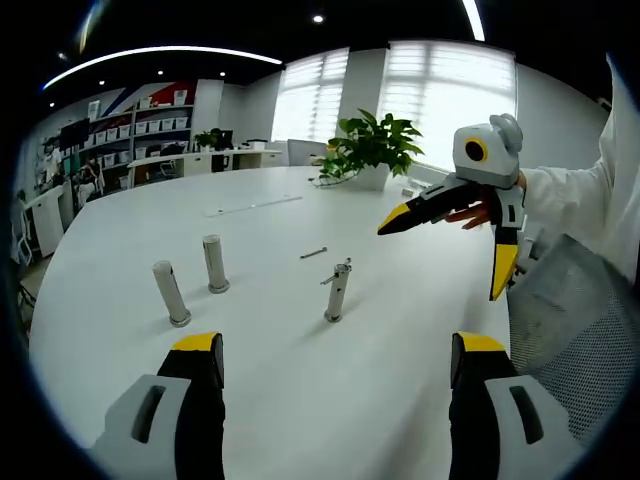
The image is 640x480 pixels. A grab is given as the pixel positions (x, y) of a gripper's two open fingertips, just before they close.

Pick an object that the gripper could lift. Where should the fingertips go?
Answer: [[320, 277], [354, 313]]

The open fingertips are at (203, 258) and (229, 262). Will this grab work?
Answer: Yes

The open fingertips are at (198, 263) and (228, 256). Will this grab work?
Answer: Yes

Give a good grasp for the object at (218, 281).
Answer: [[199, 266], [230, 260]]

